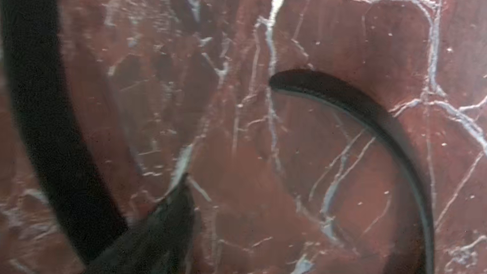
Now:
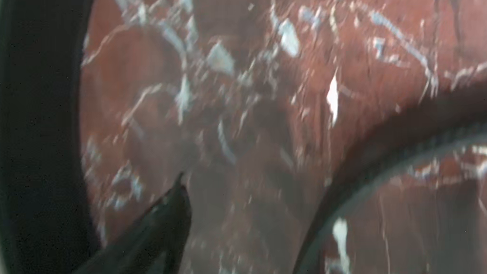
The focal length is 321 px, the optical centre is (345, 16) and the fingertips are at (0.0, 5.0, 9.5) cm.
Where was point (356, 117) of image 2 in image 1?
out of view
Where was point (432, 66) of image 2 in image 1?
out of view
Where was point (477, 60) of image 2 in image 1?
out of view
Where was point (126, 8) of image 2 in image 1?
out of view
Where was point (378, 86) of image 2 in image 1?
out of view
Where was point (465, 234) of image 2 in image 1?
[346, 33]
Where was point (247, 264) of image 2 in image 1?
out of view
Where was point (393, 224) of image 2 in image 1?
[310, 10]
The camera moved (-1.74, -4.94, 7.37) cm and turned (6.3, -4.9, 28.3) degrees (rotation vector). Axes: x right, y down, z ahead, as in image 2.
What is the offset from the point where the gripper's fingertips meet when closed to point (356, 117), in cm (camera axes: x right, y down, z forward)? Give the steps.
In image 1: out of view, so can't triangulate
Depth by eye ~ 12.0 cm
Right of the camera ~ 0.4 cm
Down from the camera ~ 3.5 cm
Offset = (right, down, depth) - fingertips = (0.4, 3.5, 12.0) - (0.0, 5.0, 9.5) = (0.4, -1.5, 2.5) cm
Would closing now pinch that exact spot? no
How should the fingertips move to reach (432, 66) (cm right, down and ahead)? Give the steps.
In image 1: out of view, so can't triangulate
Depth by eye ~ 11.2 cm
Right of the camera = (x - centre x) * depth / focal length = (432 - 345) * 11.2 / 321 = 3.0 cm
Down from the camera = (y - centre y) * depth / focal length = (66 - 16) * 11.2 / 321 = 1.7 cm
Offset = (right, down, depth) - fingertips = (3.0, 1.7, 11.2) - (0.0, 5.0, 9.5) = (3.0, -3.3, 1.7) cm
Would closing now pinch that exact spot? no
